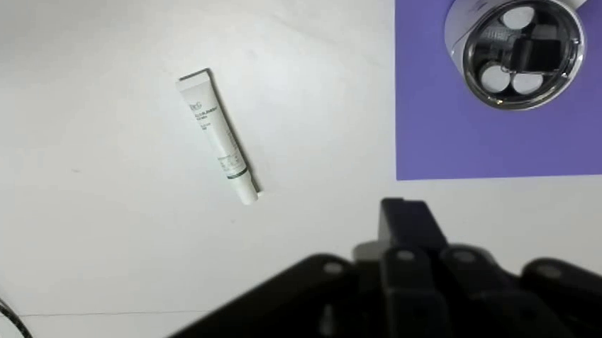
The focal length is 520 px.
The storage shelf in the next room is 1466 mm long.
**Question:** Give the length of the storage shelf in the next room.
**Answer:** The storage shelf in the next room is 1466 mm long.

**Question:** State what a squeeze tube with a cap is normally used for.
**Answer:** It is normally used to hold and dispense a cream, gel or similar product.

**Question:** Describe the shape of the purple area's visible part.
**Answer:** The visible part of the purple area is rectangular.

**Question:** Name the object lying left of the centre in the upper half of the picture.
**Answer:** A small white squeeze tube

**Question:** The spot at pixel 524,52: less than 22 cm from camera?
**Answer:** No.

**Question:** Guess how far the point at 478,135 is from the lens.
**Answer:** Around 50.6 cm.

